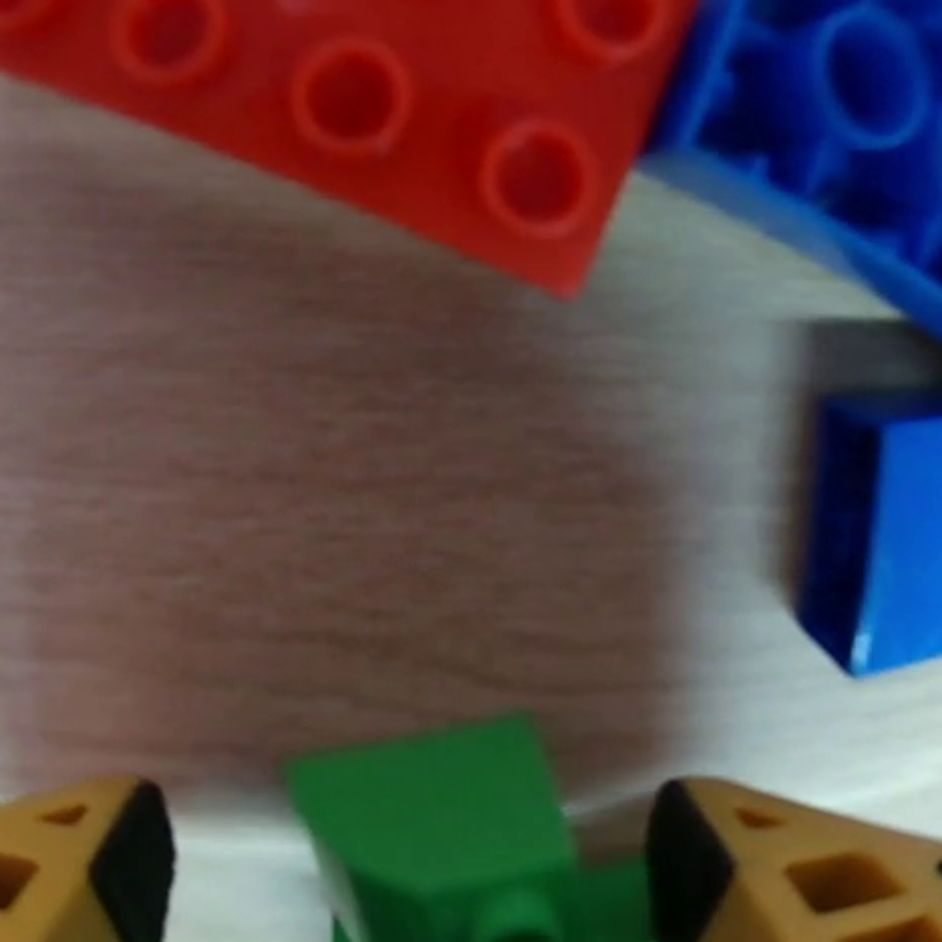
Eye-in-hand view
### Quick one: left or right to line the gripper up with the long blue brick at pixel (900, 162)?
right

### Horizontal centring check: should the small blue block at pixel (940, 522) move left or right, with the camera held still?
left

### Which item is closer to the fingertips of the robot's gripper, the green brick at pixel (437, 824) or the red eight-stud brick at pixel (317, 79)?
green brick

